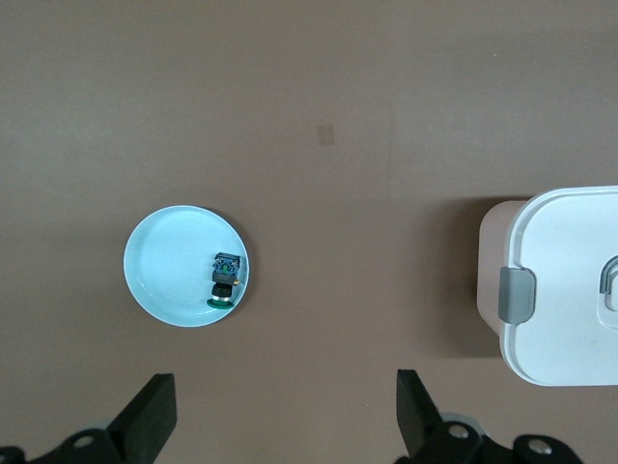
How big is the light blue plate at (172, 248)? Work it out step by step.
True span: about 18.5 cm
Edge pixels: (124, 266), (248, 266)
Span in the image = 248 - 124 = 124 px
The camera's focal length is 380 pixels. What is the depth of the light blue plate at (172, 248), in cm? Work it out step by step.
Distance from the camera = focal length * true span / span in the image = 380 * 18.5 / 124 = 56.7 cm
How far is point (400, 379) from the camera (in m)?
0.140
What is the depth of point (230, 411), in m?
0.610
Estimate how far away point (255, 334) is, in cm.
58.9
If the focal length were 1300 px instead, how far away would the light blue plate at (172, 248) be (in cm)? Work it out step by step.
Distance from the camera = focal length * true span / span in the image = 1300 * 18.5 / 124 = 194.0 cm
